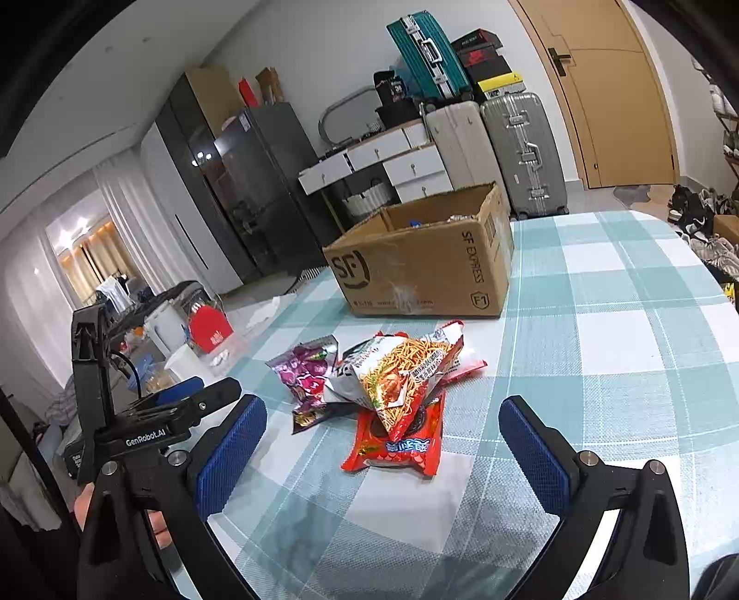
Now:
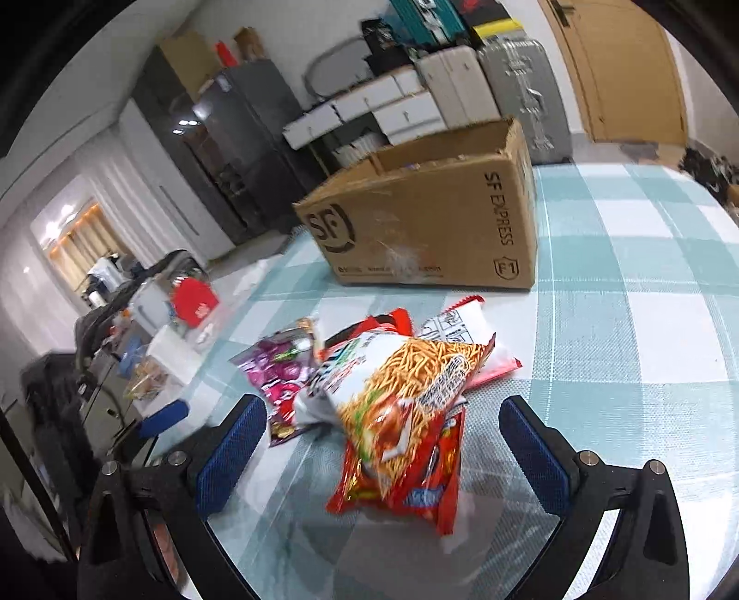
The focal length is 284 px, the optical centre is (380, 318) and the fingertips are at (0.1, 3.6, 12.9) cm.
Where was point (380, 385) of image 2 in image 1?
[388, 363]
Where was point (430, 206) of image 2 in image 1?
[425, 255]
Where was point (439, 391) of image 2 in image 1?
[425, 369]
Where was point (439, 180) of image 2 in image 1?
[431, 237]
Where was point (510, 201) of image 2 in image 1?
[479, 251]
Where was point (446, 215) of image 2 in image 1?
[436, 262]
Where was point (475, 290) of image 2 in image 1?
[457, 318]
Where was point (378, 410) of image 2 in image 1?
[386, 376]
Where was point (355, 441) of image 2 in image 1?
[371, 395]
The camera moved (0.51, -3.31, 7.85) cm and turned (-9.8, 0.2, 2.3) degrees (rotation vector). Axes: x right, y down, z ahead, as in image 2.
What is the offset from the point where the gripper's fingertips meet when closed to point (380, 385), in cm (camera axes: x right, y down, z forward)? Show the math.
Match in image 1: (388, 363)
Lens distortion: small
Without the rotation = (388, 363) rotated by (9.8, -0.2, -2.3) degrees = (388, 314)
Disparity in y = 314 − 385 = -71 px
Pixels from centre = 314 − 318 = -4 px
Depth = (focal length × move down − pixels from centre × move ahead) ÷ disparity = (284 × (-3.31) − (-4) × 7.85) ÷ (-71) = (-940.04 − (-31.4)) ÷ (-71) = -908.64 ÷ (-71) = 12.8 cm
Right of the camera = (x − centre x) × depth ÷ focal length = (380 − 380) × 12.8 ÷ 284 = 0.0 cm
Down from the camera = (y − centre y) × depth ÷ focal length = (385 − 318) × 12.8 ÷ 284 = 3.0 cm
From the fingertips = (right, down, depth) − fingertips = (0.0, 3.0, 12.8) − (0.1, 3.6, 12.9) = (-0.1, -0.6, -0.1) cm
Between the fingers? yes
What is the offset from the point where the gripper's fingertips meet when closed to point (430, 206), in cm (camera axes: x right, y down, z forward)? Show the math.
Match in image 1: (425, 255)
Lens distortion: small
Without the rotation = (425, 255) rotated by (9.8, -0.2, -2.3) degrees = (423, 200)
Disparity in x = 423 − 430 = -7 px, too small to triangulate
Depth by eye ≈ 19.3 cm
Right of the camera ≈ 3.6 cm
Down from the camera ≈ -8.1 cm
From the fingertips = (right, down, depth) − fingertips = (3.6, -8.1, 19.3) − (0.1, 3.6, 12.9) = (3.5, -11.7, 6.4) cm
Between the fingers? no
